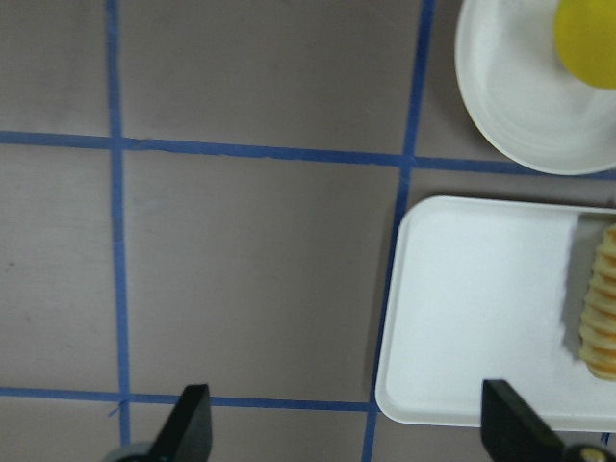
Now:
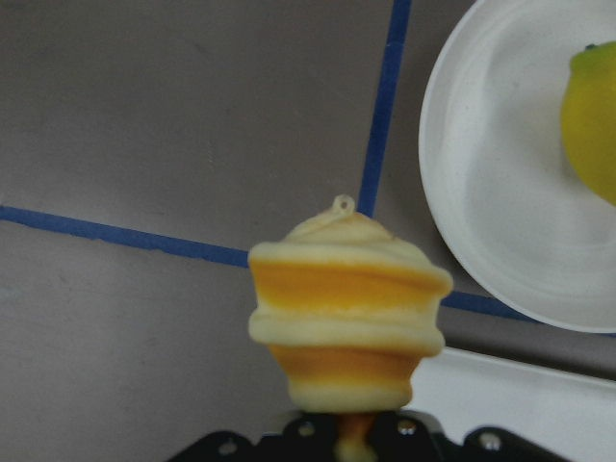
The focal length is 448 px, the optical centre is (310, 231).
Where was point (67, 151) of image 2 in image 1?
[191, 91]
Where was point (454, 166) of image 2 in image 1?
[478, 69]
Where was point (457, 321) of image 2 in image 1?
[483, 180]
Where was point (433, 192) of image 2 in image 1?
[465, 90]
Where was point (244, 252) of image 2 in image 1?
[330, 151]
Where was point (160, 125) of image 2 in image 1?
[259, 63]
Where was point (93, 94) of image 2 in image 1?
[205, 44]
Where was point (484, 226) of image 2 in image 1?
[500, 111]
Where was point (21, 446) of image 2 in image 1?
[186, 308]
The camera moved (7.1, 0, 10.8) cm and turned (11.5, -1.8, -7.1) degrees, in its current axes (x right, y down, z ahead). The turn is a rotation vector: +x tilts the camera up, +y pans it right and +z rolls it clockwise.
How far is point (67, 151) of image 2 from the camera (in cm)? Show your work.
In image 1: (191, 91)
Lens distortion: small
Corrected for the turn = (191, 91) rotated by (-11.5, 1.8, 7.1) degrees = (223, 174)
Disparity in x = 223 - 67 = 156 px
Pixels from centre = 223 - 310 = -87 px
Depth = (focal length * move right - pixels from centre * move ahead) / disparity = (448 * 7.1 - (-87) * 10.8) / 156 = (3180.8 - (-939.6)) / 156 = 4120.4 / 156 = 26.4 cm
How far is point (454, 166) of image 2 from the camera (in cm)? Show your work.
In image 1: (478, 69)
Lens distortion: small
Corrected for the turn = (478, 69) rotated by (-11.5, 1.8, 7.1) degrees = (499, 185)
Disparity in x = 499 - 454 = 45 px
Pixels from centre = 499 - 310 = 189 px
Depth = (focal length * move right - pixels from centre * move ahead) / disparity = (448 * 7.1 - 189 * 10.8) / 45 = (3180.8 - 2041.2) / 45 = 1139.6 / 45 = 25.3 cm
